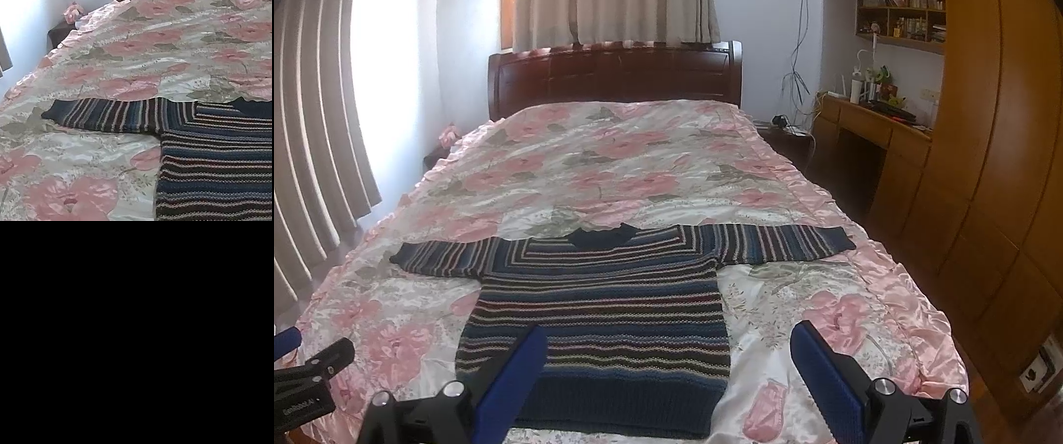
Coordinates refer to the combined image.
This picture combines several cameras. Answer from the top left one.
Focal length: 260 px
Looking from the camera, how much further away is the spot at column 56, row 138 than the bedspread seen at column 87, row 181, in inches?
5.6 in farther.

I want the one farther from the camera, the spot at column 148, row 189 or the spot at column 183, row 105.
The spot at column 183, row 105, by depth.

Say the depth of the sweater seen at column 266, row 173. In inches, please.
The depth is 18.7 in.

Tell me how far into the scene the spot at column 149, row 87 sits, measured from the camera. In inches, please.
Around 33.9 in.

